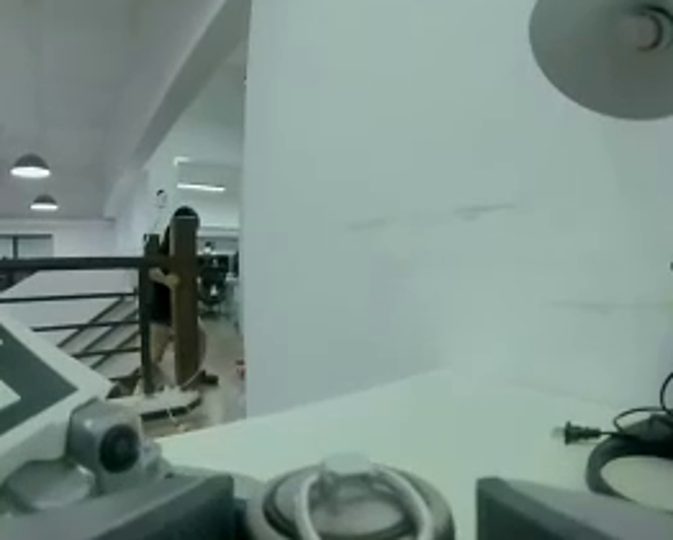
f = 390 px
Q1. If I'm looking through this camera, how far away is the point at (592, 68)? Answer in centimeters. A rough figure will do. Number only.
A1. 27

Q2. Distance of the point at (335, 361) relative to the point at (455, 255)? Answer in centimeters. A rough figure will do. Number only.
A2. 44

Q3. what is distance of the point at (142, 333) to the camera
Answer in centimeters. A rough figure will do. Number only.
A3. 255

